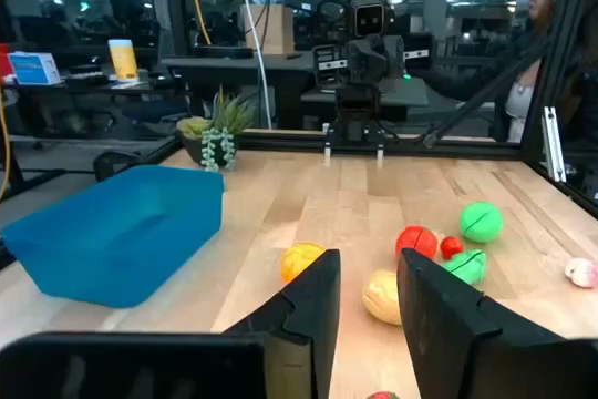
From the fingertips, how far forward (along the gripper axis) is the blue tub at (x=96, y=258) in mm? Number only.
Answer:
157
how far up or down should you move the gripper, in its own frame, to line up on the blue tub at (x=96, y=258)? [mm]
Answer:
down: 85
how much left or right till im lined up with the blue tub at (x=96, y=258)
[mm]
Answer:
left: 205
